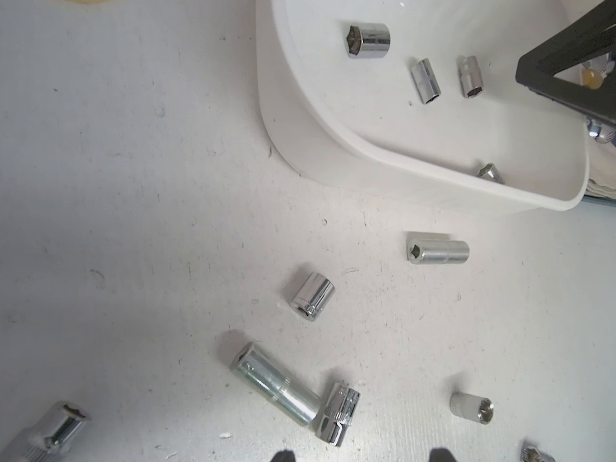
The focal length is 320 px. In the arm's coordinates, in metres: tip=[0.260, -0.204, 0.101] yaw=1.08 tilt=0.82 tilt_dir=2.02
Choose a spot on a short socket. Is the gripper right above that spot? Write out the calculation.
Short socket: at (539, 461)
Where the gripper would land: (254, 398)
Offset right in the picture ≈ 0.237 m
Offset up in the picture ≈ -0.070 m
Picture right, in the arm's axes = (cos(yaw), sin(yaw)) = (cos(1.08), sin(1.08)) = (0.471, 0.882)
Picture up, in the arm's axes = (-sin(yaw), cos(yaw)) = (-0.882, 0.471)
Move = offset right × picture right + offset up × picture up = 0.237 × (0.471, 0.882) + (-0.070) × (-0.882, 0.471) = (0.173, 0.176) m
New position = tip + move = (0.260, -0.204) + (0.173, 0.176) = (0.433, -0.028) m
Length of the move = √(0.173² + 0.176²) = 0.247 m
Lined up (within 0.02 m)? 0.247 ≥ 0.02, so no
